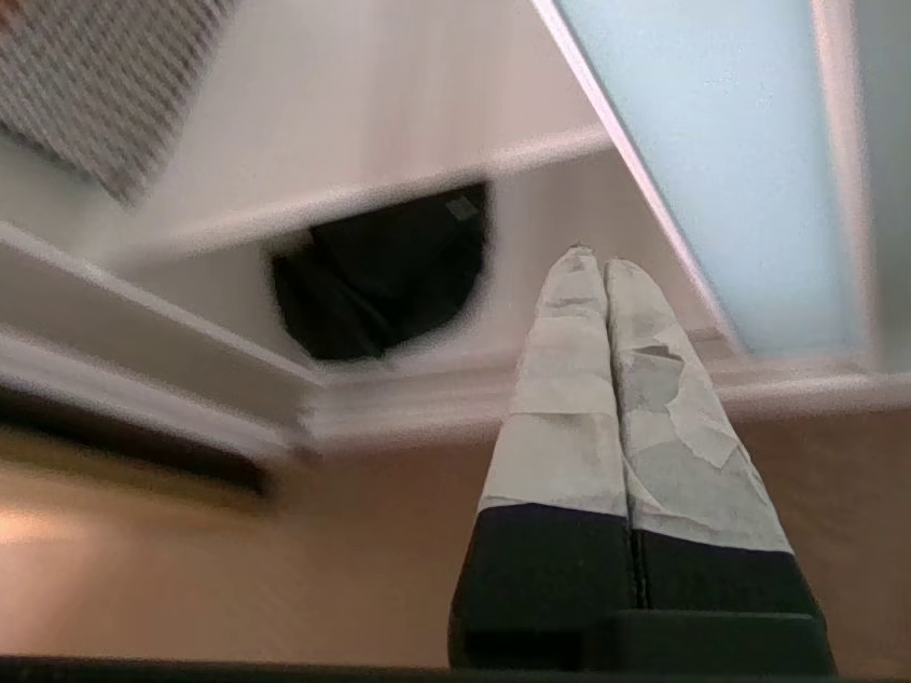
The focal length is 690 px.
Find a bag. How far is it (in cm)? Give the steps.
Pixel: (381, 281)
Opposite edges: (278, 309), (485, 254)
Size in pixels = √((485 - 278)² + (309 - 254)²) = 214 px
Physical size ≈ 35.8 cm
Depth = focal length · physical size / size in pixels = 690 · 35.8 / 214 = 115.4 cm
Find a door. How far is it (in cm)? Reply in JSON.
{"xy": [705, 118], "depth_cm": 49.0}
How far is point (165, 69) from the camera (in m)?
0.874
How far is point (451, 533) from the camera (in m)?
1.105
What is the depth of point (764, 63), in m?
0.440
